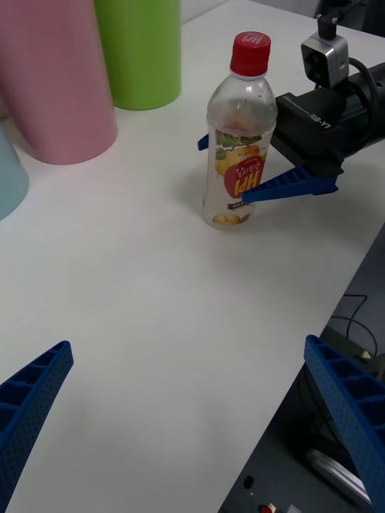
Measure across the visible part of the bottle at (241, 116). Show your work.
Real size ≈ 19.9 cm
Edge pixels: (237, 226), (245, 32)
Size in pixels = √((245 - 237)² + (226 - 32)²) = 194 px
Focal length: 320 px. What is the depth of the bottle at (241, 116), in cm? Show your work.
Depth = focal length · real size / size in pixels = 320 · 19.9 / 194 = 32.8 cm
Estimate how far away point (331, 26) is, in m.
0.28
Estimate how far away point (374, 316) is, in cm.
118.1
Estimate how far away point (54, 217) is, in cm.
41.2
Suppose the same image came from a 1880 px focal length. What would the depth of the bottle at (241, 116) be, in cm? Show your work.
Depth = focal length · real size / size in pixels = 1880 · 19.9 / 194 = 192.8 cm
